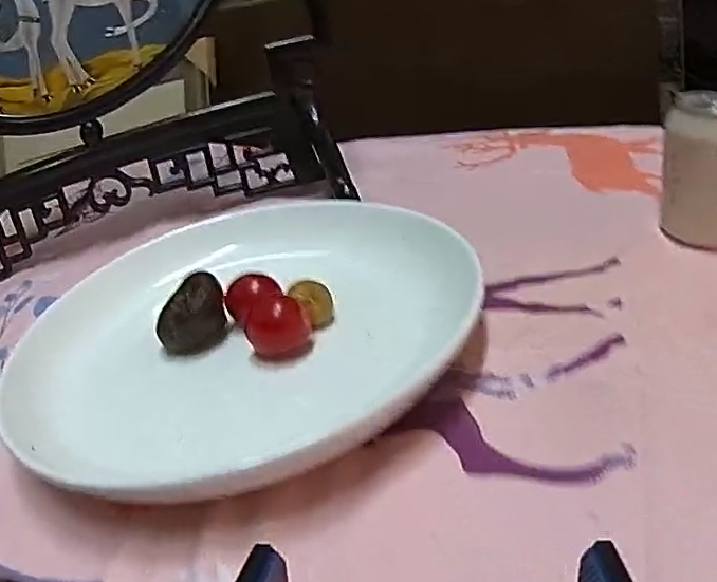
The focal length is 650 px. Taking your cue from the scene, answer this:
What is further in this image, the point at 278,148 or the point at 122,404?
the point at 278,148

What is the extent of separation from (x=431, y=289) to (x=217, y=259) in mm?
156

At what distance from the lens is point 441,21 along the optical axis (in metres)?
1.099

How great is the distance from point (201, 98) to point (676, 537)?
3.936 feet

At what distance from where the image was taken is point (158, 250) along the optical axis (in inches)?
16.56

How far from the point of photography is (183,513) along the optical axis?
24.8 cm

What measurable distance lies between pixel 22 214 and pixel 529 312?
42.9 centimetres

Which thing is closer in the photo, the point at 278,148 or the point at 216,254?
the point at 216,254

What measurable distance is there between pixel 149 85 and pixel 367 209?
224 mm

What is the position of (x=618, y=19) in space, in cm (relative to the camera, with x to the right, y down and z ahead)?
(42.9, -48.8, 100.0)

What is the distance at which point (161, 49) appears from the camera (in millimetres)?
476

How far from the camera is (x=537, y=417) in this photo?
0.259 m

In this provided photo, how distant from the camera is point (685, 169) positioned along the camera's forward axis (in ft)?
1.156

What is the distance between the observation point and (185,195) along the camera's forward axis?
545mm

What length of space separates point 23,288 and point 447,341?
1.250 ft

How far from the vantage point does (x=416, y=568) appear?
8.12 inches

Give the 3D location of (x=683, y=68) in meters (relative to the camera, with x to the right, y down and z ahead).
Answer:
(0.520, -0.391, 0.942)

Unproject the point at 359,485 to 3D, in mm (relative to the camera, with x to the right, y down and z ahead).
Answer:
(-1, 75, 246)

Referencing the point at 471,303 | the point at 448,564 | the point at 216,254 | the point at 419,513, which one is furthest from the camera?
the point at 216,254

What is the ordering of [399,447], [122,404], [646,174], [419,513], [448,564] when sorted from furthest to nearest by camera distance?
1. [646,174]
2. [122,404]
3. [399,447]
4. [419,513]
5. [448,564]

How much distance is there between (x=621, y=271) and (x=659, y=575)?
207mm

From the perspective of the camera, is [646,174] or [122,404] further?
[646,174]

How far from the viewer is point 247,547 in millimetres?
227
